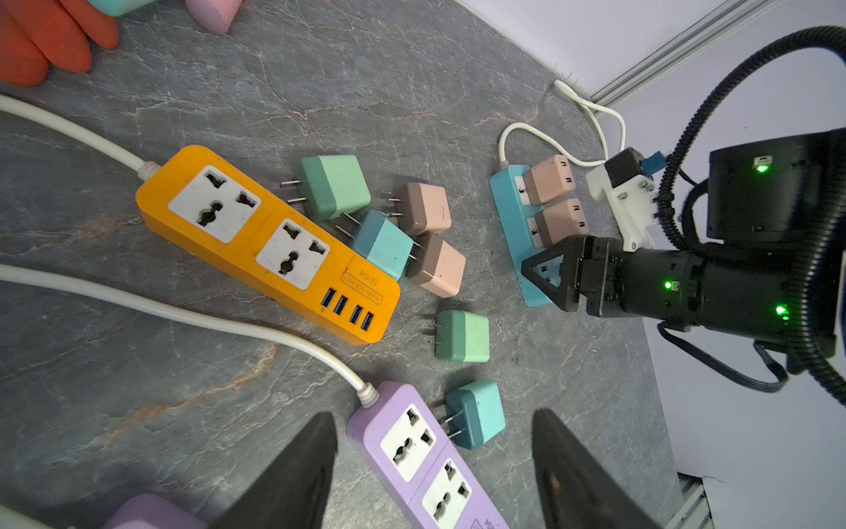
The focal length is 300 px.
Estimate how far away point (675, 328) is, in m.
0.24
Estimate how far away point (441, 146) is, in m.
0.34
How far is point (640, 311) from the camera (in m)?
0.25
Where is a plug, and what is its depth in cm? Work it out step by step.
Position in the image: (436, 270)
Edges: (417, 254), (462, 278)
Span in the image = √((462 - 417)² + (278 - 254)²) = 51 px
True span ≈ 4.8 cm
Depth = focal length × true span / span in the image = 300 × 4.8 / 51 = 28.2 cm
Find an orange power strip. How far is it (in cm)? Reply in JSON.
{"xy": [207, 208], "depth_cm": 17.1}
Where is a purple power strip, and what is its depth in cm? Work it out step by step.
Position in the image: (439, 494)
Edges: (390, 494), (455, 448)
Span in the image = √((455 - 390)² + (494 - 448)²) = 80 px
True span ≈ 5.4 cm
Depth = focal length × true span / span in the image = 300 × 5.4 / 80 = 20.2 cm
